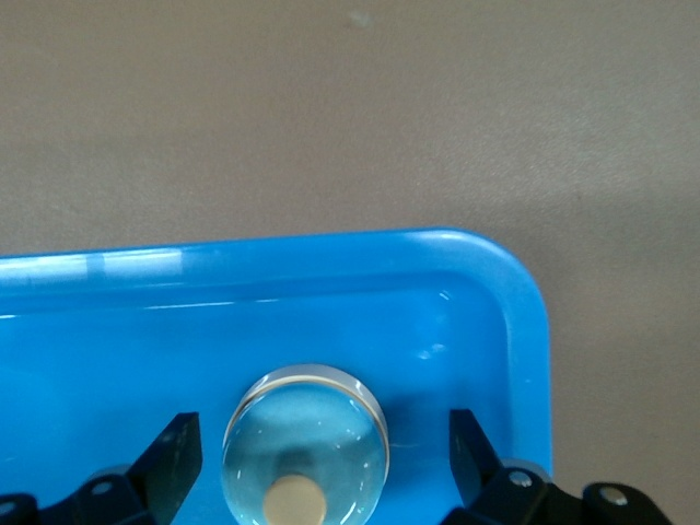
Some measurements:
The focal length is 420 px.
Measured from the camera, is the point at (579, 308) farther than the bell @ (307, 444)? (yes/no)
Yes.
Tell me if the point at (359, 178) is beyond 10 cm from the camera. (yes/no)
Yes.
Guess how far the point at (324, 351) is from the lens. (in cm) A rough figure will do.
17 cm.
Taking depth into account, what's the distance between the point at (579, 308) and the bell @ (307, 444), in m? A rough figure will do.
0.12 m.
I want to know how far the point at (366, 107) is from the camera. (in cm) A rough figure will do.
16 cm.
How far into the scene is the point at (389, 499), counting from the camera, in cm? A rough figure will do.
17 cm.
